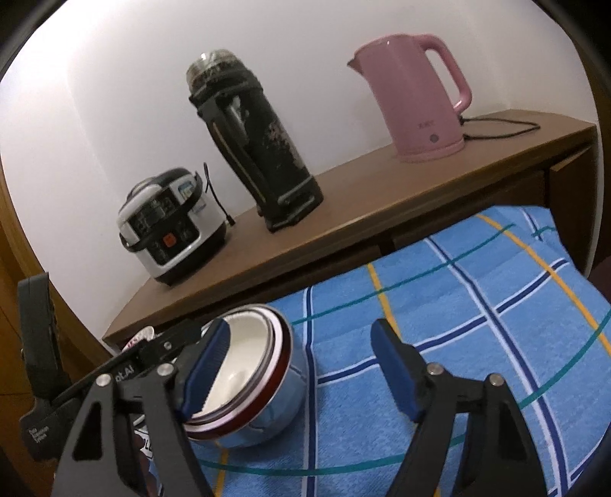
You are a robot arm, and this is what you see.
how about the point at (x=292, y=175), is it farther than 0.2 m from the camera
Yes
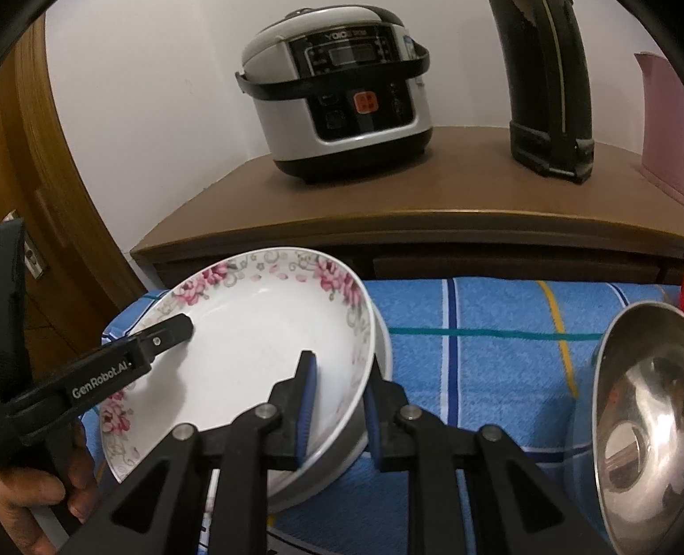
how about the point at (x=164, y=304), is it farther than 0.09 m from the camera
Yes
